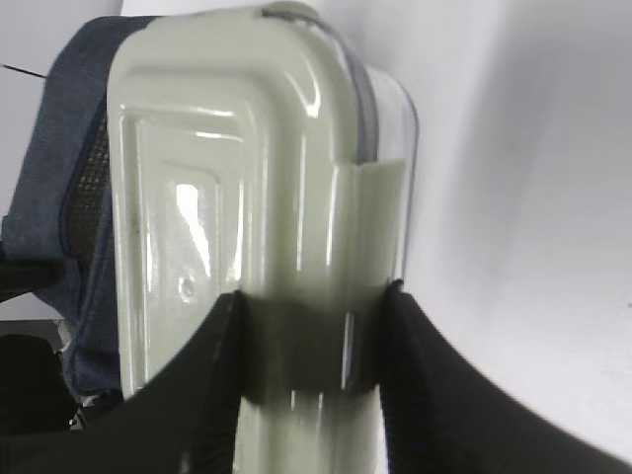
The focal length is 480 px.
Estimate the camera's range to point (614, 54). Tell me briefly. It's 24.5 cm away.
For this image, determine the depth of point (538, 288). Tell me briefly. Close to 26.2 cm.
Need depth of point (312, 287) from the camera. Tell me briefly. Somewhere near 10.6 cm.
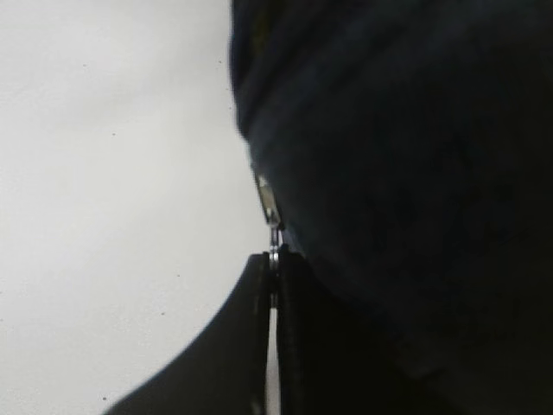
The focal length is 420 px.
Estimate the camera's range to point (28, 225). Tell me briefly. It's 19.5 cm away.
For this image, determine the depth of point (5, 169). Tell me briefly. Close to 20.8 cm.
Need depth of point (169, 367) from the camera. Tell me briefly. Somewhere near 6.8 cm.
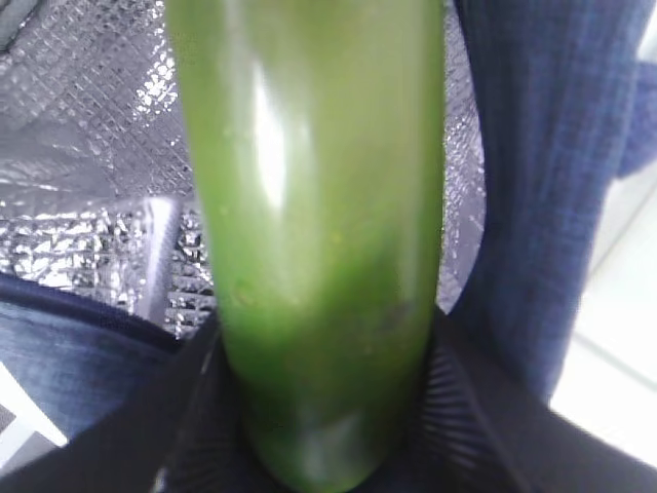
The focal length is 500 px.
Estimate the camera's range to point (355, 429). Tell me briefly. It's 9.9 cm away.
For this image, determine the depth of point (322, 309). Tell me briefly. Close to 8.4 cm.
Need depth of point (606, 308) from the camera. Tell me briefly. Somewhere near 22.5 cm.
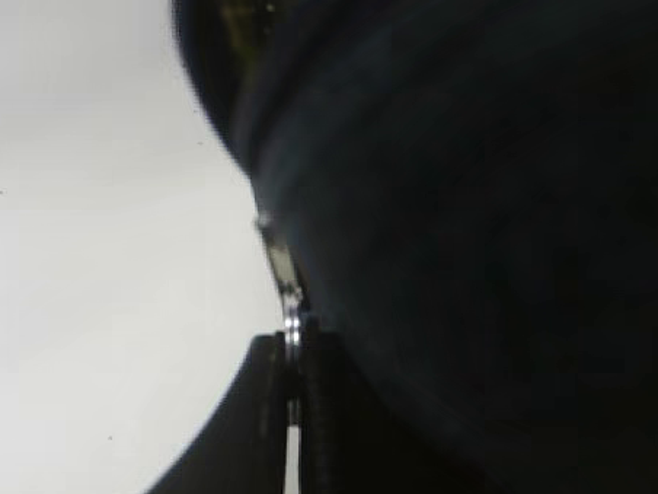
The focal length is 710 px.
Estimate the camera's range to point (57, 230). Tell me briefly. It's 20.0 cm away.
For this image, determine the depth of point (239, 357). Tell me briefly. Close to 18.3 cm.
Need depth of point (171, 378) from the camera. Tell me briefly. Somewhere near 18.0 cm.
